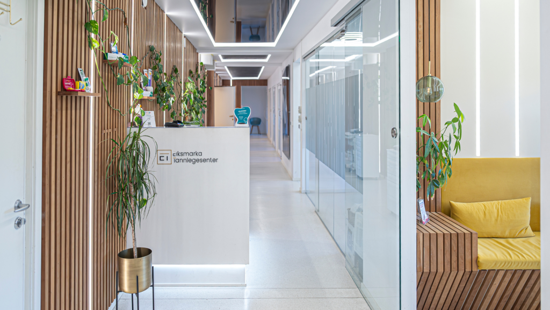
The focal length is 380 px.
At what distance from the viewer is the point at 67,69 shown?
2305mm

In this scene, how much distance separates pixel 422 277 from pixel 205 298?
1.75 metres

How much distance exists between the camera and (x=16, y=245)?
6.41 ft

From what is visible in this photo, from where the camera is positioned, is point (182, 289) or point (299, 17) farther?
point (299, 17)

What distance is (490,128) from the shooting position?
11.9 feet

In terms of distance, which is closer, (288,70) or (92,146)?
(92,146)

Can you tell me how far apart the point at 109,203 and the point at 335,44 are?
300 centimetres

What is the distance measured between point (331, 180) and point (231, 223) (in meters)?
1.85

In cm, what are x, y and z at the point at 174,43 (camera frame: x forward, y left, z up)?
(568, 148, 164)

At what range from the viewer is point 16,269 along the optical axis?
6.42 ft

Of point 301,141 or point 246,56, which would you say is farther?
point 246,56

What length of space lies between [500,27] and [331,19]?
1.84 meters

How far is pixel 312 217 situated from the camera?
18.9 feet

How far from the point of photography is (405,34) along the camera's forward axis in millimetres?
2432

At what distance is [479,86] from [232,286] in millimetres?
2932

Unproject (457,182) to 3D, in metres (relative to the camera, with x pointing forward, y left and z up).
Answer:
(3.50, -1.67, -0.25)

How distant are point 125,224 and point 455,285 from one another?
2.61 m

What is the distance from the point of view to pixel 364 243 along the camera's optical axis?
3.24m

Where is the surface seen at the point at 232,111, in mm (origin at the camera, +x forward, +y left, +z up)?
(14805, 1646, 1688)

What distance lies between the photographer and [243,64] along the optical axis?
1118 centimetres

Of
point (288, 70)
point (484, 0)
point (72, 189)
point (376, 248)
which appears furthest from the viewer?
point (288, 70)

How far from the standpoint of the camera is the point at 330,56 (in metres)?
4.80

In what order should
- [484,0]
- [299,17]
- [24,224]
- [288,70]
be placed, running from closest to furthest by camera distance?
[24,224] < [484,0] < [299,17] < [288,70]
